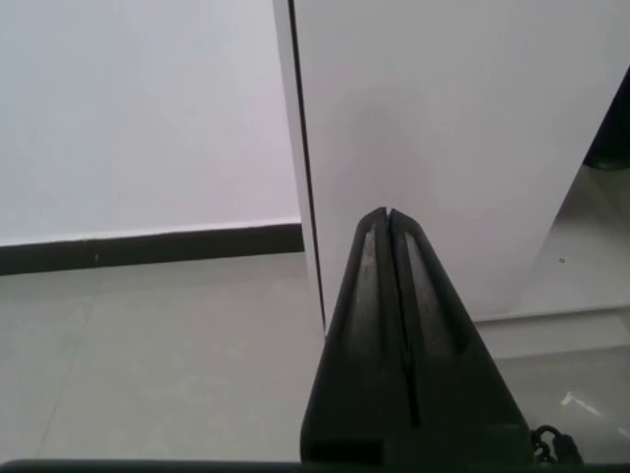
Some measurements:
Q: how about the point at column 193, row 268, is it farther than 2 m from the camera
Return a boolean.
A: false
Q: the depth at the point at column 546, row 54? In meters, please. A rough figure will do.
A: Maybe 0.31 m.
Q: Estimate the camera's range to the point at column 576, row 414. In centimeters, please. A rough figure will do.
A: Roughly 64 cm from the viewpoint.
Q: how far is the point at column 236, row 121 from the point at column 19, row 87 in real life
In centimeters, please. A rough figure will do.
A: Around 29 cm.
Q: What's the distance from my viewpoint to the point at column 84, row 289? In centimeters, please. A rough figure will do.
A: Estimated at 84 cm.
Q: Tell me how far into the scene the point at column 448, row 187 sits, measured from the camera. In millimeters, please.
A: Maybe 400 mm.
